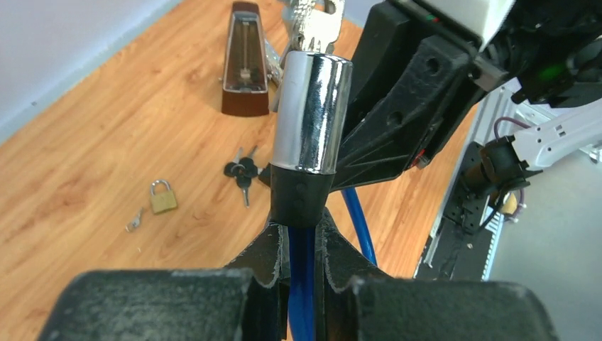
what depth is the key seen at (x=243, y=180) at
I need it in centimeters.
Approximately 54.3 cm

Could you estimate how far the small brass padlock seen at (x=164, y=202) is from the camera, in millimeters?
Approximately 500 mm

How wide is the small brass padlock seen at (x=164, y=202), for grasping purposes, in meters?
Approximately 0.038 m

